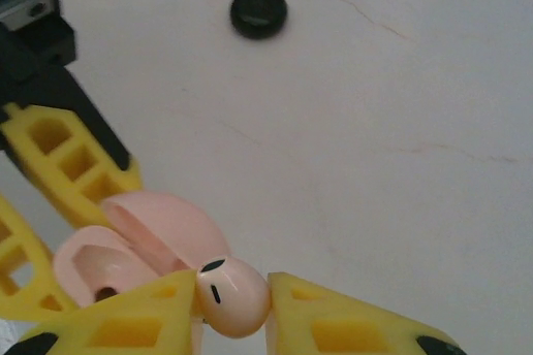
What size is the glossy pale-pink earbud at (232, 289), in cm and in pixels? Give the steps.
True size ≈ 1.5 cm
Opposite edges: (223, 257), (245, 335)
Size in pixels = √((245 - 223)² + (335 - 257)²) = 81 px
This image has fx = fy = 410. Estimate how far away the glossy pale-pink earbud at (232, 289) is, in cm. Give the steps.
Distance = focal length · true size / size in pixels = 410 · 1.5 / 81 = 7.6 cm
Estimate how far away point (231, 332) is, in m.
0.077
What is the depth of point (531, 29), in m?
0.340
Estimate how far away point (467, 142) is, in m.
0.287
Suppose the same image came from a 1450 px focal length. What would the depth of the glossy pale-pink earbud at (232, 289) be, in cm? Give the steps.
Distance = focal length · true size / size in pixels = 1450 · 1.5 / 81 = 26.9 cm
